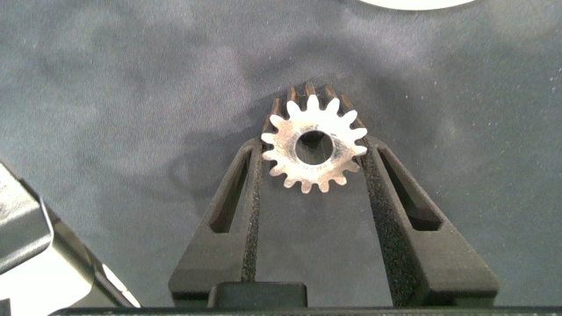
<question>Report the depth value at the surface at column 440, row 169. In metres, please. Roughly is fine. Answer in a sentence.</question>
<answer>The depth of the surface at column 440, row 169 is 0.14 meters.</answer>
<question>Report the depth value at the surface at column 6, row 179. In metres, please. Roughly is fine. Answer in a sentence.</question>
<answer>The depth of the surface at column 6, row 179 is 0.22 meters.</answer>
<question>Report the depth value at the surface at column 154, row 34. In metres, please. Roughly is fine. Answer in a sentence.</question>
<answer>The depth of the surface at column 154, row 34 is 0.12 meters.</answer>
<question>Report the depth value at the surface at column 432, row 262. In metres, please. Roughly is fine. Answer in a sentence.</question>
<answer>The depth of the surface at column 432, row 262 is 0.07 meters.</answer>
